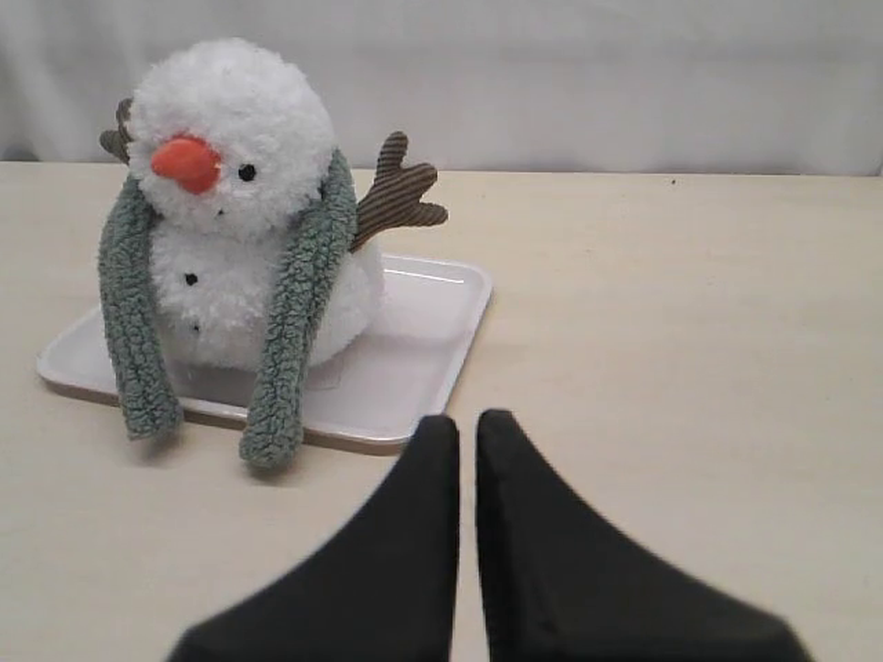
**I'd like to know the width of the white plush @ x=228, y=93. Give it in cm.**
~9 cm

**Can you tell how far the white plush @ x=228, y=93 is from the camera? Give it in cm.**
~33 cm

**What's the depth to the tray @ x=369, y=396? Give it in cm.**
~41 cm

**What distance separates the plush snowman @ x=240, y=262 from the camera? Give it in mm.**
~363 mm

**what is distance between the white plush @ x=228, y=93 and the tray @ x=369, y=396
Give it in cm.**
~19 cm

